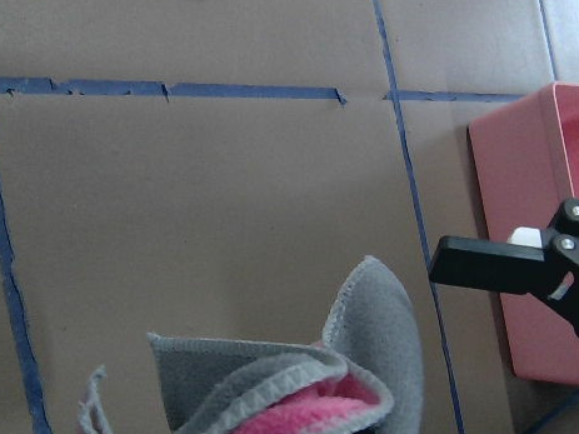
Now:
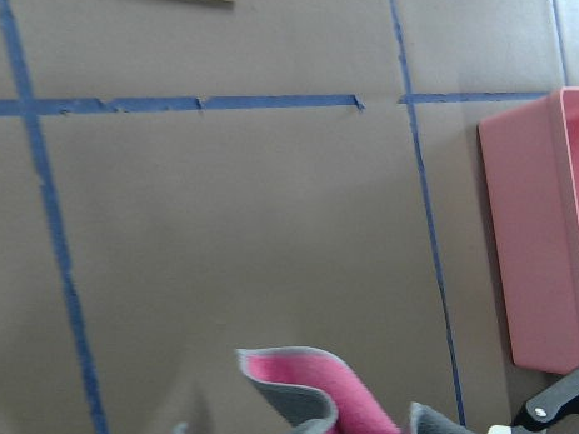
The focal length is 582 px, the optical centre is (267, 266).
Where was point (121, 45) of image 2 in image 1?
[77, 24]
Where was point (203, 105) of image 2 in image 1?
[169, 91]
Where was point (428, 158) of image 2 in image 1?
[416, 157]
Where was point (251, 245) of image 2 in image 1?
[224, 243]
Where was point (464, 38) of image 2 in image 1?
[451, 37]
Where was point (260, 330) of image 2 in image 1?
[235, 335]
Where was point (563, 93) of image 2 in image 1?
[555, 88]
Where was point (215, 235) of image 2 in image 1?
[183, 230]
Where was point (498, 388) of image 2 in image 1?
[499, 402]
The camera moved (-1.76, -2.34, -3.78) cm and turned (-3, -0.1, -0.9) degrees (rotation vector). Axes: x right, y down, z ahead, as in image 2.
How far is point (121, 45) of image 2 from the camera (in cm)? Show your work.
Match in image 1: (77, 24)
Lens distortion: small
With the camera's turn undone = (77, 24) rotated by (3, 0.1, 0.9) degrees = (78, -15)
Parallax in y = -15 - 45 = -60 px
Pixels from centre = -15 - 266 = -281 px
Depth = (focal length * move down - pixels from centre * move ahead) / parallax = (582 * (-2.34) - (-281) * (-3.78)) / (-60) = (-1361.88 - 1062.18) / (-60) = -2424.06 / (-60) = 40.4 cm
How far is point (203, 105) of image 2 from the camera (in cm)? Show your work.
Match in image 1: (169, 91)
Lens distortion: small
With the camera's turn undone = (169, 91) rotated by (3, 0.1, 0.9) degrees = (171, 56)
Parallax in y = 56 - 105 = -49 px
Pixels from centre = 56 - 266 = -210 px
Depth = (focal length * move down - pixels from centre * move ahead) / parallax = (582 * (-2.34) - (-210) * (-3.78)) / (-49) = (-1361.88 - 793.8) / (-49) = -2155.68 / (-49) = 44.0 cm
